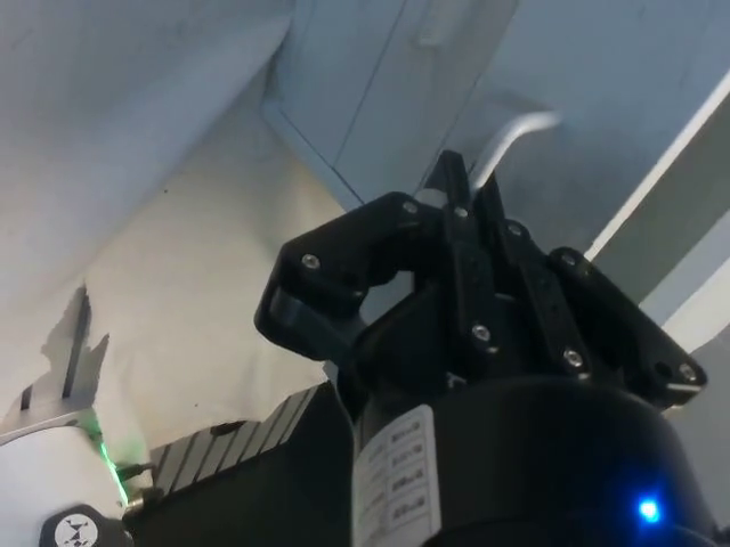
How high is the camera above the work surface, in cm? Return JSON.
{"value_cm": 38.7}

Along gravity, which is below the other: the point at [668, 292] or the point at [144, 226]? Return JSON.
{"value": "point at [144, 226]"}

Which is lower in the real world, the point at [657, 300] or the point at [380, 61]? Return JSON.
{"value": "point at [380, 61]"}

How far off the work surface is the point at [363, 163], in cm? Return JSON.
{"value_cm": 11.8}

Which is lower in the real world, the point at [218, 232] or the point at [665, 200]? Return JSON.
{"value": "point at [218, 232]"}

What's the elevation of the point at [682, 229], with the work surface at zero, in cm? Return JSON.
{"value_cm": 31.4}

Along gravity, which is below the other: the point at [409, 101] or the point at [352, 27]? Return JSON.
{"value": "point at [352, 27]"}

